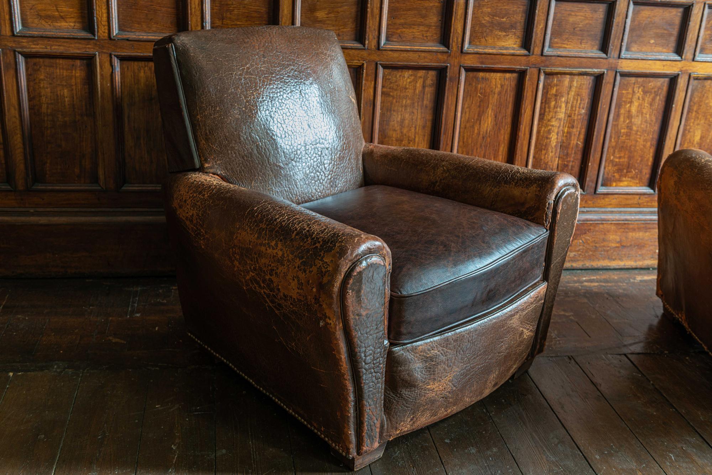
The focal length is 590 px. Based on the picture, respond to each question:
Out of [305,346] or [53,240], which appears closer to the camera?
[305,346]

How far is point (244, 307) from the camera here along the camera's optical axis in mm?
1233

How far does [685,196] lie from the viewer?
5.26ft

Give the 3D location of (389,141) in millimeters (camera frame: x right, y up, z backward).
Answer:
(119, 344, -2100)

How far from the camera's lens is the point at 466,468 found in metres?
1.27

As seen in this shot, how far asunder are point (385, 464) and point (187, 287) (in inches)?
25.6

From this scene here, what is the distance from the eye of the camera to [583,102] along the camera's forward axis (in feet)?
7.11

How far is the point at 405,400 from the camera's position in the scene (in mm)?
1201

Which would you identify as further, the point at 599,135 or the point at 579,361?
the point at 599,135

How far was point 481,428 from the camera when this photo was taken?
139cm

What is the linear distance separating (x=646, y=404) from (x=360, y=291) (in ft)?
3.09

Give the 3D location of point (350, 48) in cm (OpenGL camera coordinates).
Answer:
(-2, 64, -197)

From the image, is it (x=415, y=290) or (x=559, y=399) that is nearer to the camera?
(x=415, y=290)

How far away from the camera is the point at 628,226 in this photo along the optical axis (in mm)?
2311

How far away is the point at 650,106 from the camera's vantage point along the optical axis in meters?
2.21

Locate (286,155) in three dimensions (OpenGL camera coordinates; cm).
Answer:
(-18, 21, -154)

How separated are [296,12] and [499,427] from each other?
139cm

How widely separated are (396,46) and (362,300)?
4.03 ft

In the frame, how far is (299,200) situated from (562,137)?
1.15m

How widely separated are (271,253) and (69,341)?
0.91 meters

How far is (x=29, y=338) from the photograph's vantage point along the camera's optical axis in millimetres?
1650

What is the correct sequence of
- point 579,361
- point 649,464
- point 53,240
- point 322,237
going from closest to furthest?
point 322,237, point 649,464, point 579,361, point 53,240

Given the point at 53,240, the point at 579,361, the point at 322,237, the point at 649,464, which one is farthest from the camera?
the point at 53,240
